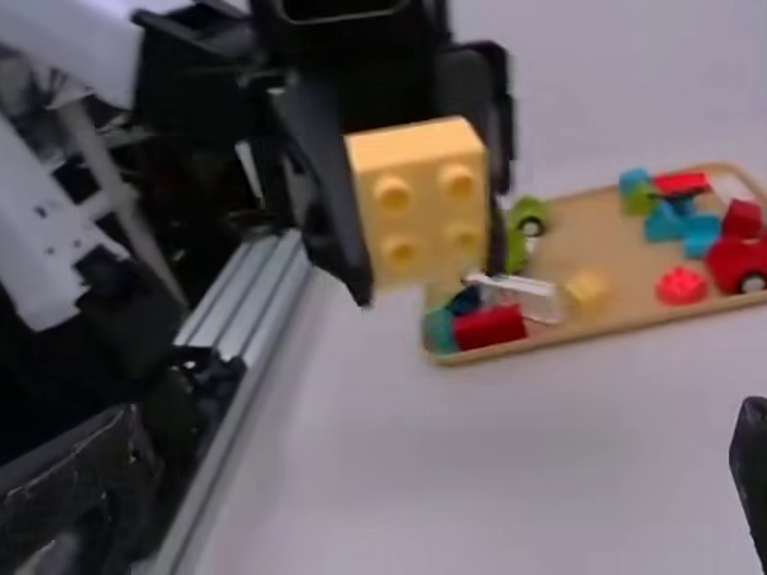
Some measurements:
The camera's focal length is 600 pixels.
The sideways and vertical offset from the gripper's axis to the yellow Lego block at (421, 174) is 0 cm left and 2 cm up.
